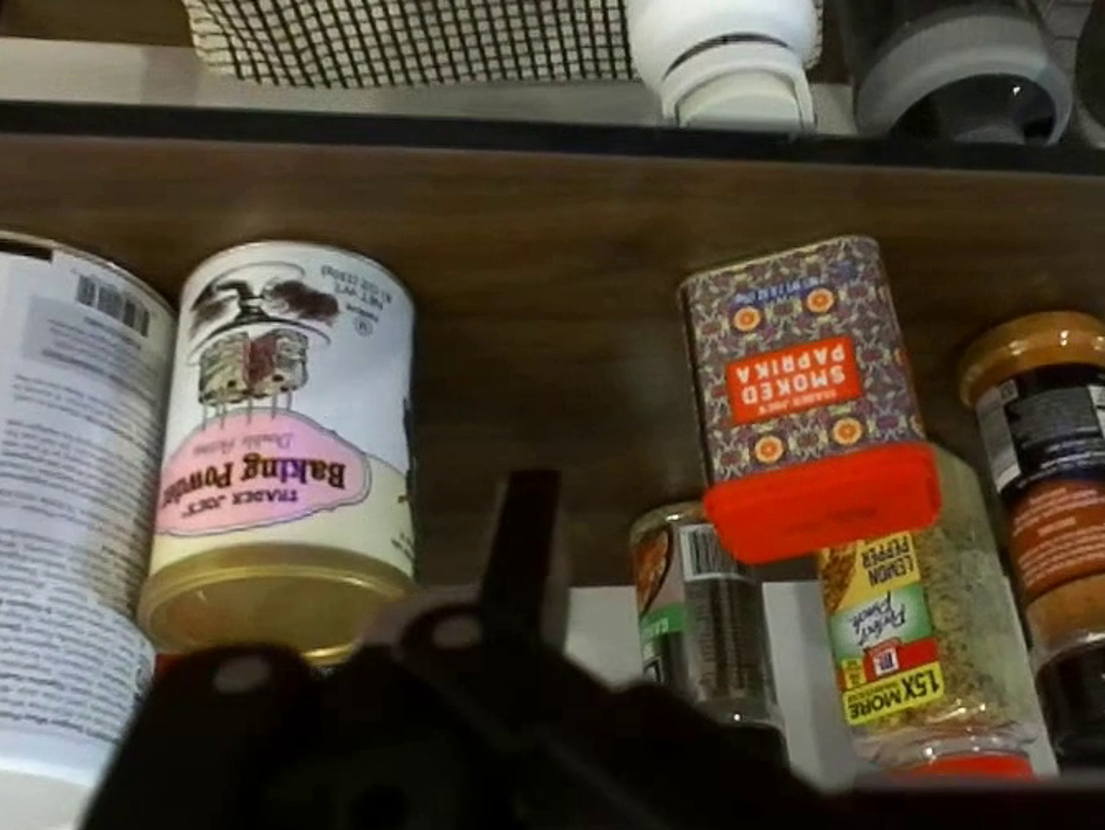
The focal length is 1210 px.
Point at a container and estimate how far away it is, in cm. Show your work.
Position in the image: (282, 505)
Edges: (165, 437), (409, 471)
Size in the image = √((409 − 165)² + (471 − 437)²) = 246 px
Actual size ≈ 6.3 cm
Depth = focal length × actual size / size in the image = 1210 × 6.3 / 246 = 31.0 cm
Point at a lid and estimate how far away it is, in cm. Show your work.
Position in the image: (855, 497)
Edges: (717, 529), (937, 477)
Size in the image = √((937 − 717)² + (529 − 477)²) = 226 px
Actual size ≈ 6.3 cm
Depth = focal length × actual size / size in the image = 1210 × 6.3 / 226 = 33.7 cm
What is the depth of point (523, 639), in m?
0.116
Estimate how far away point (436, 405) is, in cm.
41.6
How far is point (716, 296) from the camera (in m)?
0.363
